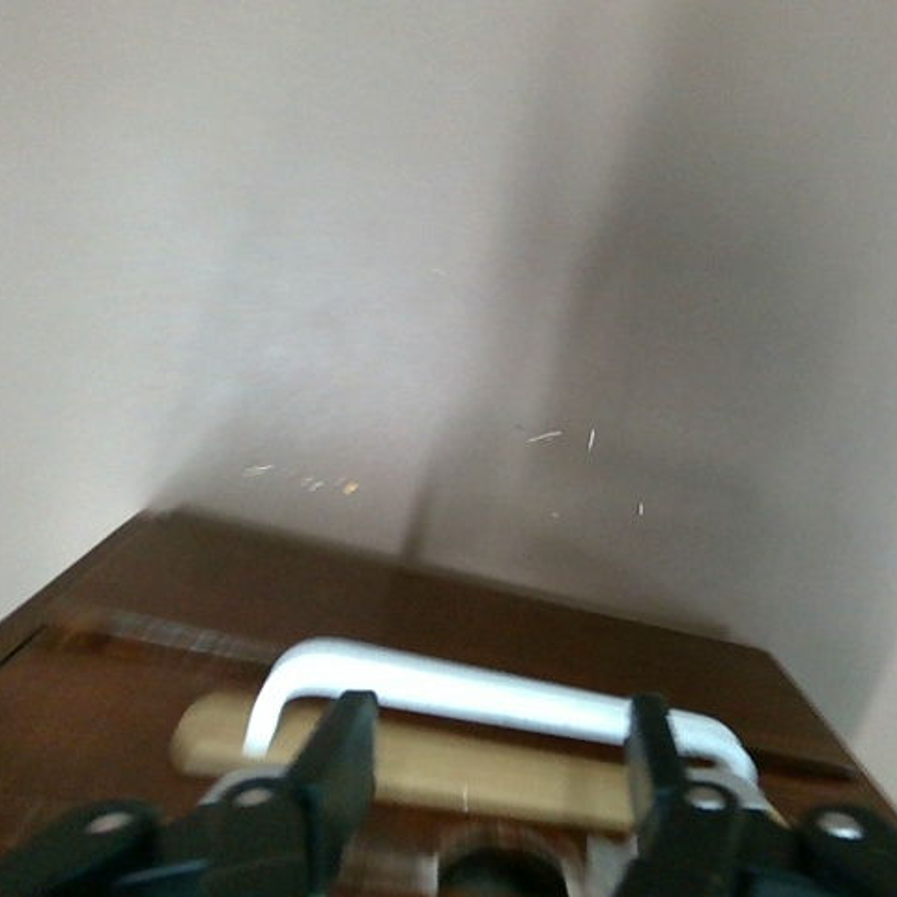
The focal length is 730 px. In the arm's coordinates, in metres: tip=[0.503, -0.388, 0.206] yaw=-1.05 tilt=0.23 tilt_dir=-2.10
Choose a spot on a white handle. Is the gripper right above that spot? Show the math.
White handle: at (322, 668)
Spot straight below the gripper: (475, 459)
Gap right in the image ≈ -0.053 m
Gap up in the image ≈ -0.019 m
Image right, in the arm's axes = (cos(yaw), sin(yaw)) = (cos(-1.05), sin(-1.05)) = (0.498, -0.867)
Image up, in the arm's axes = (-sin(yaw), cos(yaw)) = (0.867, 0.498)
Move = gap right × image right + gap up × image up = -0.053 × (0.498, -0.867) + (-0.019) × (0.867, 0.498) = (-0.043, 0.036) m
New position = tip + move = (0.503, -0.388) + (-0.043, 0.036) = (0.460, -0.352) m
Distance to move = √((-0.043)² + 0.036²) = 0.056 m
Lined up (within 0.02 m)? 0.056 ≥ 0.02, so no
